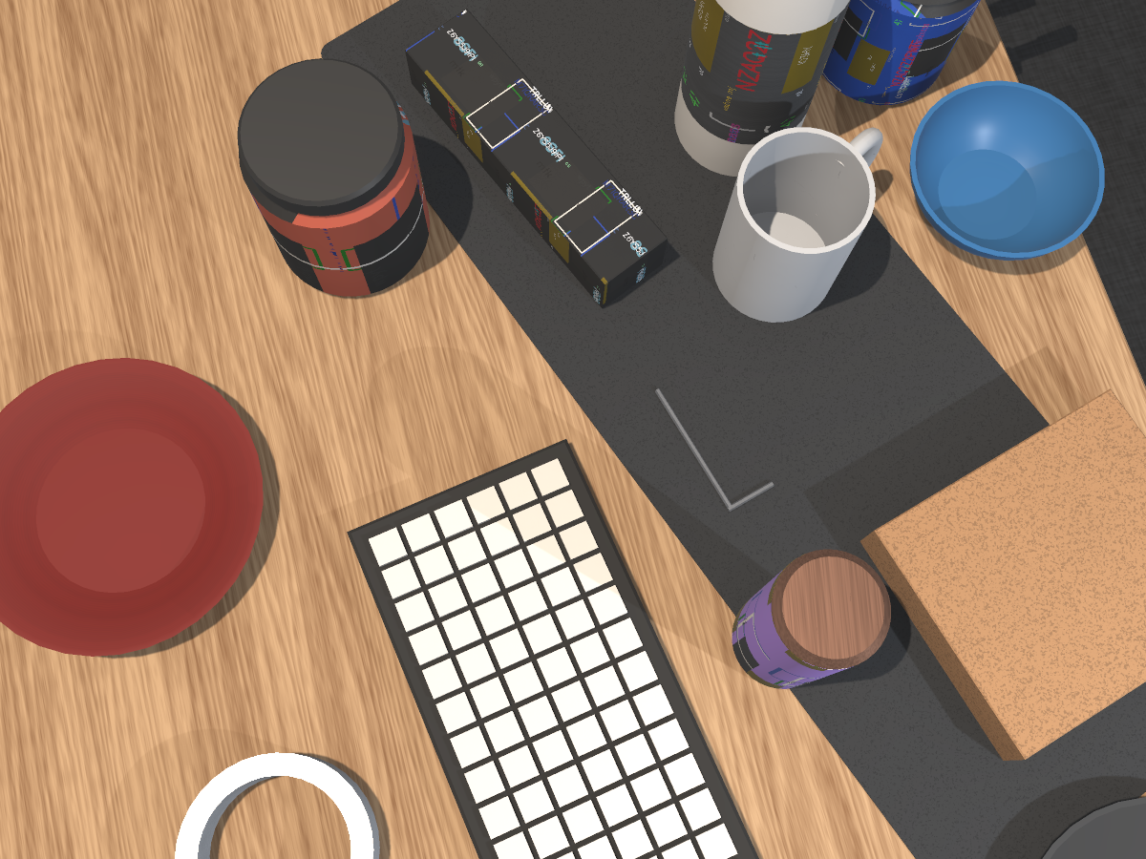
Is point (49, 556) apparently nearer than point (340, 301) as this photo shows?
Yes

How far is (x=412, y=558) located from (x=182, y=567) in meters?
0.125

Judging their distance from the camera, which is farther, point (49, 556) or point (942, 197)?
point (942, 197)

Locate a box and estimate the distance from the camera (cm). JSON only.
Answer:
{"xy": [536, 157], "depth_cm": 71.4}

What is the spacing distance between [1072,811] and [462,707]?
0.324 metres

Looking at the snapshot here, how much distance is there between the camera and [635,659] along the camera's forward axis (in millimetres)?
663

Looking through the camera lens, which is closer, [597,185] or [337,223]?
[337,223]

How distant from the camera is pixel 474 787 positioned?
64.4cm

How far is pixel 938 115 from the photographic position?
28.98 inches

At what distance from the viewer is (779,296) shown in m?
0.693

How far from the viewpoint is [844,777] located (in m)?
0.665

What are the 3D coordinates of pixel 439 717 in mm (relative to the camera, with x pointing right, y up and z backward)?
(-69, -150, -656)

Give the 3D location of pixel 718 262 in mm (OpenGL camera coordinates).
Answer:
(83, 95, -720)

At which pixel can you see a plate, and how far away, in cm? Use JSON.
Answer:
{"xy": [121, 506], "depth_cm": 69.3}

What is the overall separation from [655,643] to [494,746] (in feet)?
0.327

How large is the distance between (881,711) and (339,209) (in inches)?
15.17

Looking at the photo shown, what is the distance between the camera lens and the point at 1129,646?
652 mm

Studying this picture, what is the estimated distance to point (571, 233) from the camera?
702 millimetres

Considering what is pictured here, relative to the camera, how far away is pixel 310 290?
2.403 feet
